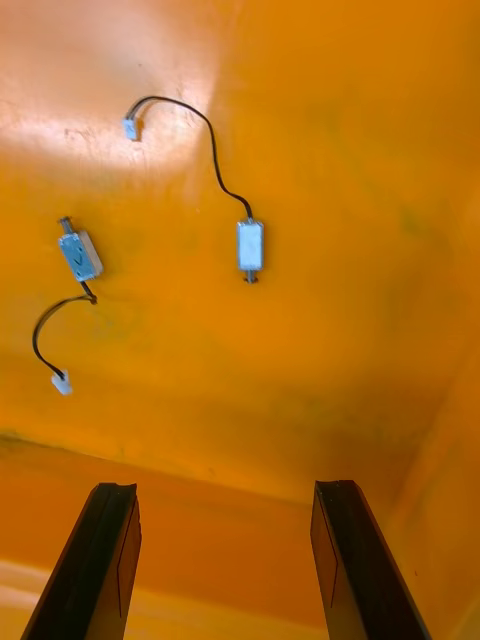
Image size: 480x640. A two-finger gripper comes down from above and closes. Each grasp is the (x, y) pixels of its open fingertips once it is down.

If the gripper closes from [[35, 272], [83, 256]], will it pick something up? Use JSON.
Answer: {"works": false, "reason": "finger_hits_object"}

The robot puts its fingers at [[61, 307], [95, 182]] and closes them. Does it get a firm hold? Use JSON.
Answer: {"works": true}

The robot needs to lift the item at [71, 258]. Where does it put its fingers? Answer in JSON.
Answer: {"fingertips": [[51, 259], [114, 233]]}

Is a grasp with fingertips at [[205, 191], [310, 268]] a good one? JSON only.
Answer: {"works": true}

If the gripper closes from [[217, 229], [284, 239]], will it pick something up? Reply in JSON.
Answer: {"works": true}

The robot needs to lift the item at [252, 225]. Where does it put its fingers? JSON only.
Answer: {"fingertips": [[212, 251], [286, 250]]}

